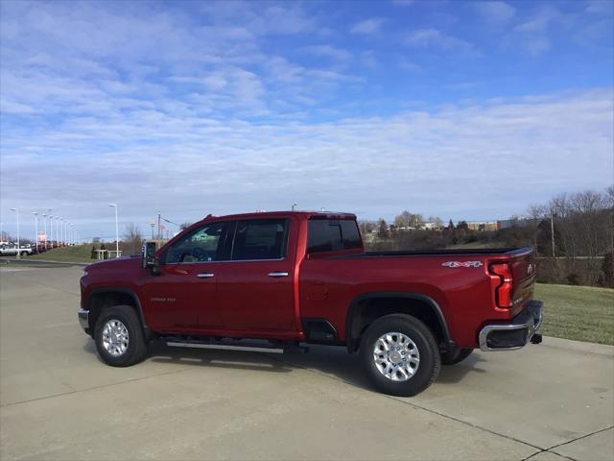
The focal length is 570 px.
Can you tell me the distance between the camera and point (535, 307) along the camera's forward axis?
6.07 metres

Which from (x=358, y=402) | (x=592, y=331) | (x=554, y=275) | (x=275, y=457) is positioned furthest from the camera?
(x=554, y=275)

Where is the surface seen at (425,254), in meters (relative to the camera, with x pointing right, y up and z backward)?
(1.29, -0.27, -6.18)

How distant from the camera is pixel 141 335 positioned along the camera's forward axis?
23.8 ft

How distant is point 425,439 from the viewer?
4.59m

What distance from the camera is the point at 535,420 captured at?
500cm

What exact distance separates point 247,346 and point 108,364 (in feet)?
7.01

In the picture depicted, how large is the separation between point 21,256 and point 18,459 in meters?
75.8

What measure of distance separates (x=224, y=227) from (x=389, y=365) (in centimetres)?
265

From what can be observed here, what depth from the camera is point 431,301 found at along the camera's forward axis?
17.9 feet

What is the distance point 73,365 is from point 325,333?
144 inches

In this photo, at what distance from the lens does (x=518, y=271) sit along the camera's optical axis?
5520 millimetres

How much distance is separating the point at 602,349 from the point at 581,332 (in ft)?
4.11

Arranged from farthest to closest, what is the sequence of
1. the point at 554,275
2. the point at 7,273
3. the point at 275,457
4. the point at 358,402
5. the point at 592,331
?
the point at 554,275
the point at 7,273
the point at 592,331
the point at 358,402
the point at 275,457

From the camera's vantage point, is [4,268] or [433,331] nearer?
[433,331]

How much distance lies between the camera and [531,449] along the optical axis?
435 centimetres

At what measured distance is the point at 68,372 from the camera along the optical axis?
283 inches

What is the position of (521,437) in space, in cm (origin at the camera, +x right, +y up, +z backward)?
(174, -168, -461)

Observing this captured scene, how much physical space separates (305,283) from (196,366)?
6.85ft

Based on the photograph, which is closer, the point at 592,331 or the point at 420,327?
the point at 420,327

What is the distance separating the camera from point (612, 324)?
10.1 m

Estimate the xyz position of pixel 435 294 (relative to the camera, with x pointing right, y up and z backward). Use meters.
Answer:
(1.23, -0.61, -5.46)

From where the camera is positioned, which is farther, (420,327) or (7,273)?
(7,273)
